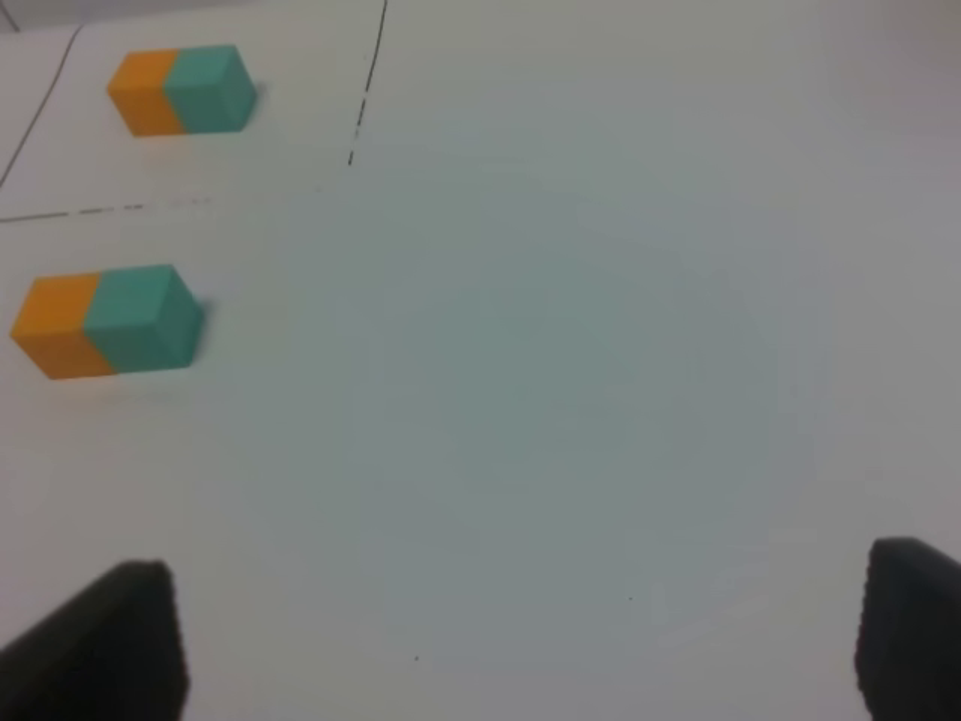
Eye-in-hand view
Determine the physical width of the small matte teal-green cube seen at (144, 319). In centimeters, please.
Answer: Around 6.2 cm, I'd say.
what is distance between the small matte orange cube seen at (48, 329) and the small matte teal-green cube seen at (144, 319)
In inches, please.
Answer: Looks like 2.0 in.
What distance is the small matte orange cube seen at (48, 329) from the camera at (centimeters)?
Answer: It's 46.1 cm away.
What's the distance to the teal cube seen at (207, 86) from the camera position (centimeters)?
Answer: Its depth is about 58.3 cm.
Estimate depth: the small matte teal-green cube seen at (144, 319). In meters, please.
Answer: Close to 0.455 m.
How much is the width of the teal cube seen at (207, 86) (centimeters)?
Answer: I'd estimate 6.0 cm.
